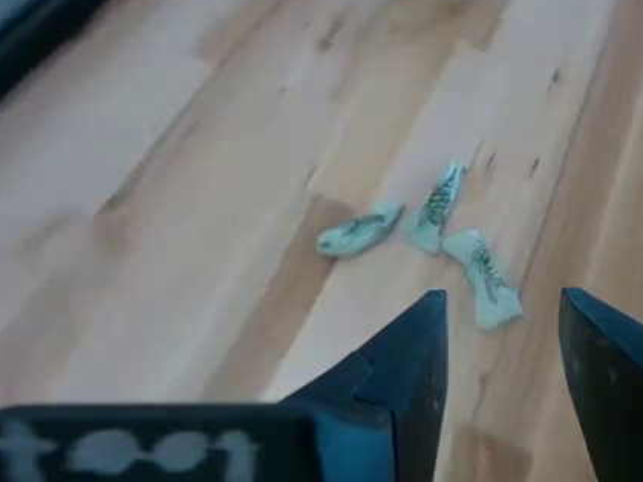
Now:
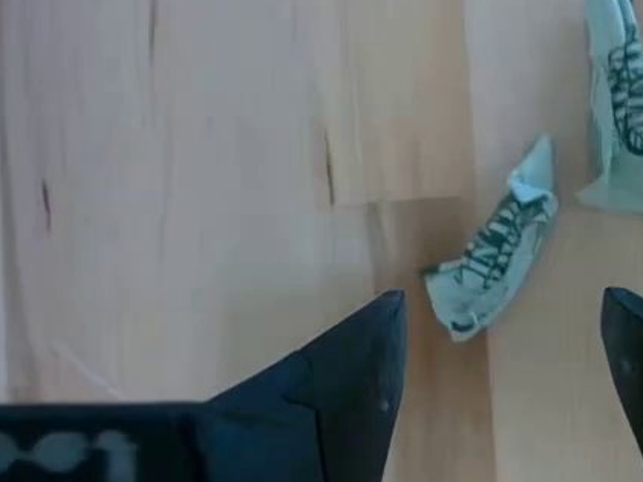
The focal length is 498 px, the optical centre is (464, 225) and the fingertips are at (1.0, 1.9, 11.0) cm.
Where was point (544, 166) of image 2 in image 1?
[394, 209]
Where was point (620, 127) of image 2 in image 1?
[430, 209]
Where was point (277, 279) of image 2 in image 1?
[262, 203]
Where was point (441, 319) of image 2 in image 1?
[318, 241]
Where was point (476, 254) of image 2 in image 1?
[346, 224]
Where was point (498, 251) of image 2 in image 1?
[356, 225]
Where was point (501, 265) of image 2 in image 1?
[353, 230]
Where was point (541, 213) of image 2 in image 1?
[383, 222]
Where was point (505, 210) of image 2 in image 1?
[368, 214]
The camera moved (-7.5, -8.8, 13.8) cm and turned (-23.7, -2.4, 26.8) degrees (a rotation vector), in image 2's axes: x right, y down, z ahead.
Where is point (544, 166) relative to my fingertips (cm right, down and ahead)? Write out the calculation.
Match in image 1: (394, 209)
Lens distortion: small
With the camera's turn undone = (394, 209) rotated by (23.7, 2.4, -26.8) degrees = (359, 29)
Disparity in x = 359 - 544 = -185 px
Pixels from centre = 359 - 464 = -105 px
Depth = (focal length * move right - pixels from centre * move ahead) / disparity = (498 * (-7.5) - (-105) * 13.8) / (-185) = (-3735 - (-1449)) / (-185) = -2286 / (-185) = 12.4 cm
Right of the camera = (x - centre x) * depth / focal length = (544 - 464) * 12.4 / 498 = 2.0 cm
Down from the camera = (y - centre y) * depth / focal length = (166 - 225) * 12.4 / 498 = -1.5 cm
Offset = (right, down, depth) - fingertips = (2.0, -1.5, 12.4) - (1.0, 1.9, 11.0) = (1.0, -3.4, 1.4) cm
Between the fingers? no
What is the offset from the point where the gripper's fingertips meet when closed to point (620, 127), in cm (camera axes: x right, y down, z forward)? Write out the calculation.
Match in image 1: (430, 209)
Lens distortion: small
With the camera's turn undone = (430, 209) rotated by (23.7, 2.4, -26.8) degrees = (393, 10)
Disparity in x = 393 - 620 = -227 px
Pixels from centre = 393 - 464 = -71 px
Depth = (focal length * move right - pixels from centre * move ahead) / disparity = (498 * (-7.5) - (-71) * 13.8) / (-227) = (-3735 - (-979.8)) / (-227) = -2755.2 / (-227) = 12.1 cm
Right of the camera = (x - centre x) * depth / focal length = (620 - 464) * 12.1 / 498 = 3.8 cm
Down from the camera = (y - centre y) * depth / focal length = (127 - 225) * 12.1 / 498 = -2.4 cm
Offset = (right, down, depth) - fingertips = (3.8, -2.4, 12.1) - (1.0, 1.9, 11.0) = (2.8, -4.3, 1.1) cm
Between the fingers? no
